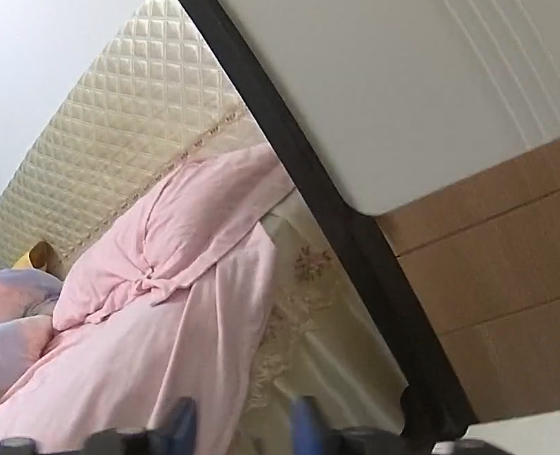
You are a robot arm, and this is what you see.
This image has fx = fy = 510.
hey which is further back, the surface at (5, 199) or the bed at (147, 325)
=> The surface at (5, 199).
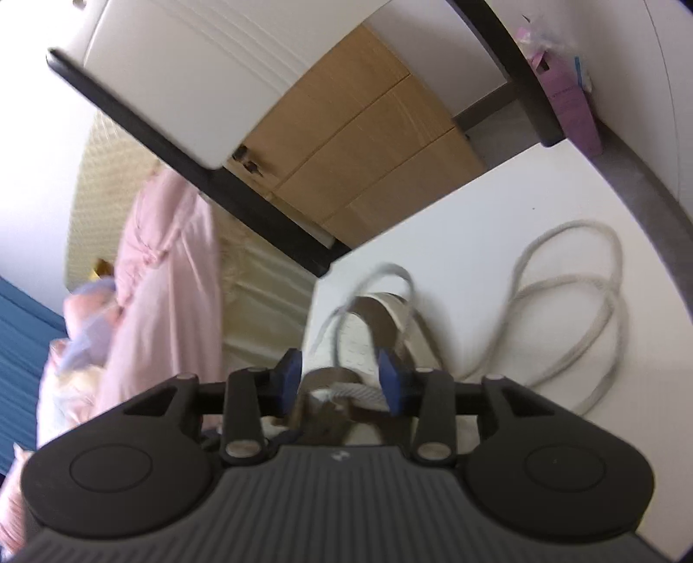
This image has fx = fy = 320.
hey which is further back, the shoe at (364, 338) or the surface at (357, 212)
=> The surface at (357, 212).
